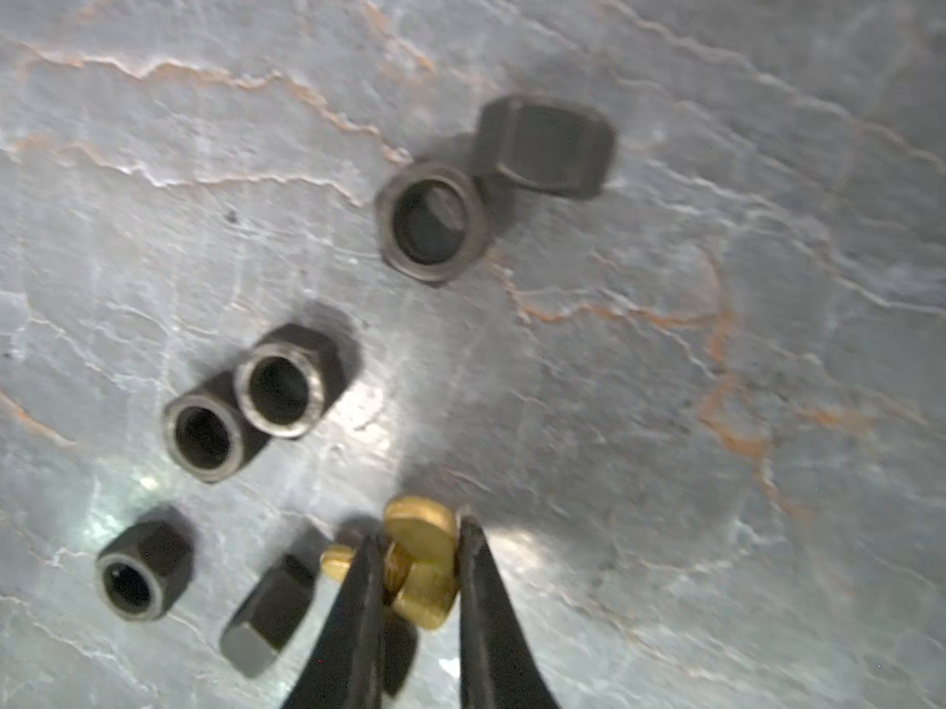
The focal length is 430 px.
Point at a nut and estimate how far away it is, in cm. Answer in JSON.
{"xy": [145, 558], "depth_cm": 11.1}
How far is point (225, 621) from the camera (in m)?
0.124
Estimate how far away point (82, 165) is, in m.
0.103
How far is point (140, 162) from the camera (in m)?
0.100
